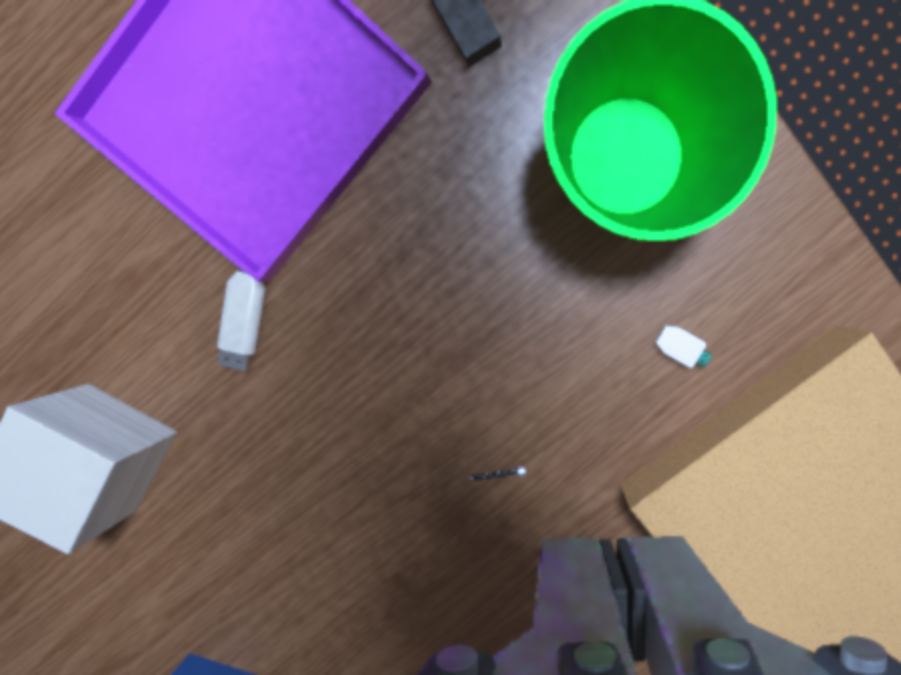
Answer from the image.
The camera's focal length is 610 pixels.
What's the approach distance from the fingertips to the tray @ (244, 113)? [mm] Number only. 215
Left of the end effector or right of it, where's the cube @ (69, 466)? left
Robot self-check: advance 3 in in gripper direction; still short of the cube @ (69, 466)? yes
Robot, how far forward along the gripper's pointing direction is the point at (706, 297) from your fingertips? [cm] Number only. 21.7
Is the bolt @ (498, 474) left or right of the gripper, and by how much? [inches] 1.1 to the left
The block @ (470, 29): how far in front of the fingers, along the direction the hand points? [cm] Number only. 20.1
